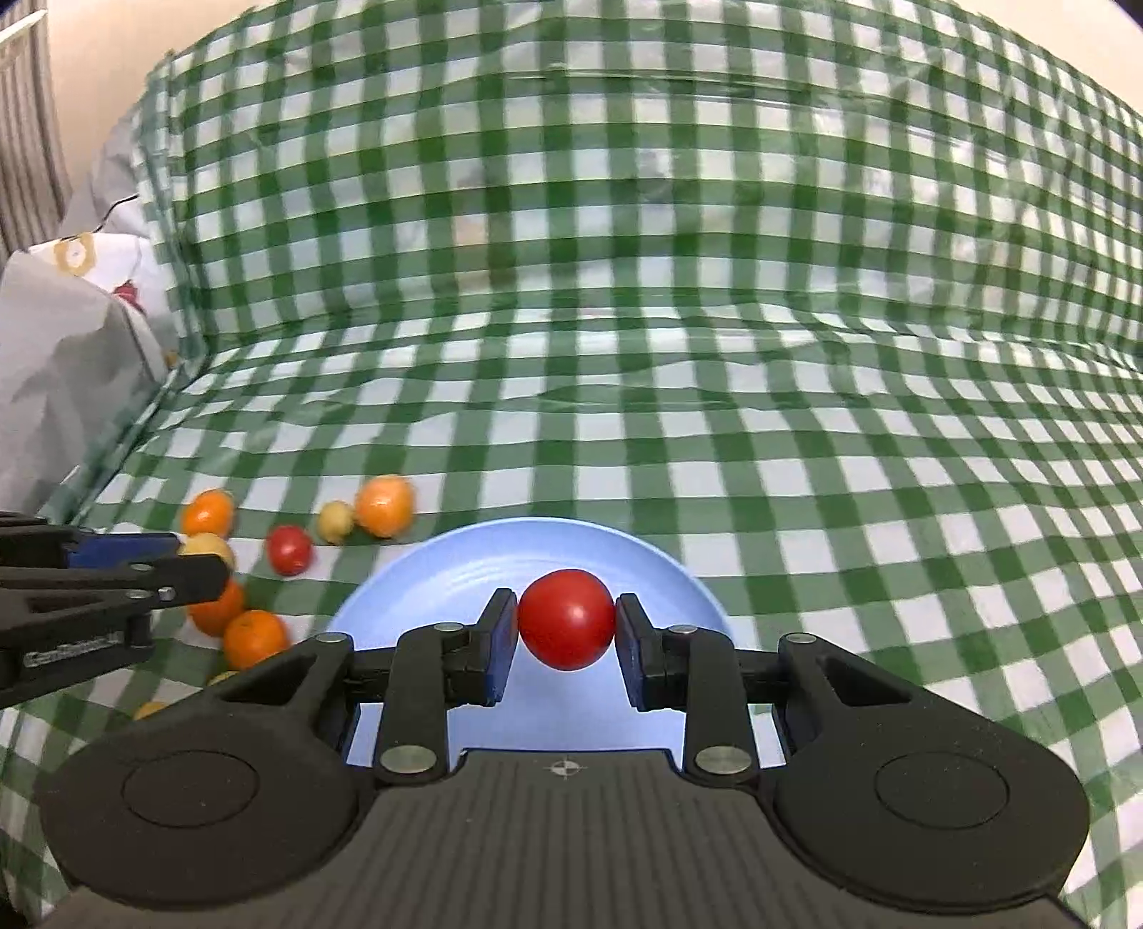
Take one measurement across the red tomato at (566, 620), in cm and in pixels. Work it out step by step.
Actual size ≈ 2.6 cm
Opposite edges: (566, 569), (566, 671)
Size in the image = 671 - 569 = 102 px
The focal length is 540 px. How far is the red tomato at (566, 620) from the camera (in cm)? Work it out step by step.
Distance = focal length · actual size / size in the image = 540 · 2.6 / 102 = 13.8 cm
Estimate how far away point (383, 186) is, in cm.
46.1
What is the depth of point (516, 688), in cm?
24.2
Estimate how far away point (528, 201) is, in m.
0.477
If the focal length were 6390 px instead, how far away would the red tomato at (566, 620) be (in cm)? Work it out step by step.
Distance = focal length · actual size / size in the image = 6390 · 2.6 / 102 = 162.9 cm
